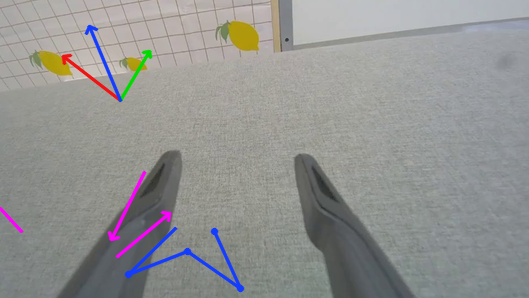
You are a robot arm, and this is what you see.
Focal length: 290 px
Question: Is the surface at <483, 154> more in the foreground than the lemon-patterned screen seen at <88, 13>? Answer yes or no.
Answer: yes

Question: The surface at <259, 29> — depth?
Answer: roughly 76.4cm

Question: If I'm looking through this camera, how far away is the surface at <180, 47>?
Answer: roughly 78.1cm

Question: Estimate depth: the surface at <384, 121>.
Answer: roughly 20.1cm

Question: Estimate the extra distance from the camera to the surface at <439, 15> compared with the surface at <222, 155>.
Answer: roughly 76.7cm

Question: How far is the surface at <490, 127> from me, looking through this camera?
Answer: roughly 19.7cm

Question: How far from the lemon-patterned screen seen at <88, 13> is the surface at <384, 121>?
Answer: roughly 82.1cm

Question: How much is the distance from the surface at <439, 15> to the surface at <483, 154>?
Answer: roughly 97.9cm

